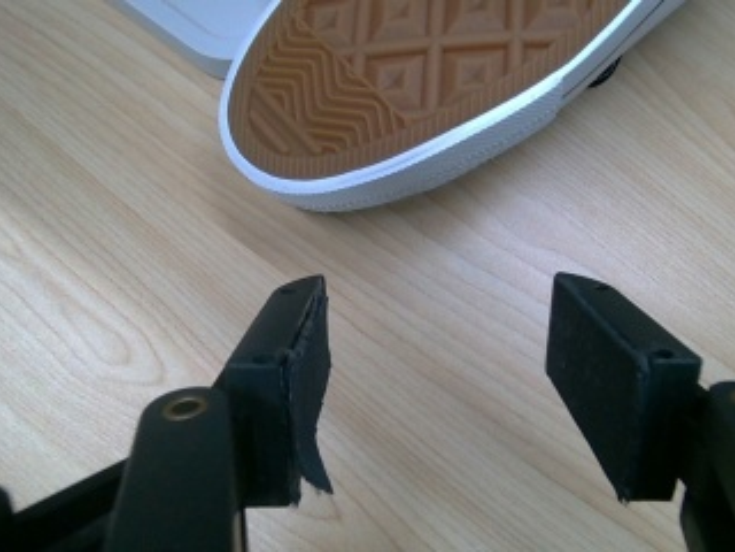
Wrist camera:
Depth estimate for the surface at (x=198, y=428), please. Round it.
roughly 0.06 m
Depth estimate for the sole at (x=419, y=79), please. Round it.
roughly 0.15 m
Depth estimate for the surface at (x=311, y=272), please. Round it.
roughly 0.19 m
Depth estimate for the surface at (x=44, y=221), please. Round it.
roughly 0.19 m
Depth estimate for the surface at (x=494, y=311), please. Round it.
roughly 0.19 m
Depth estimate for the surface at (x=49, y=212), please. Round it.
roughly 0.19 m
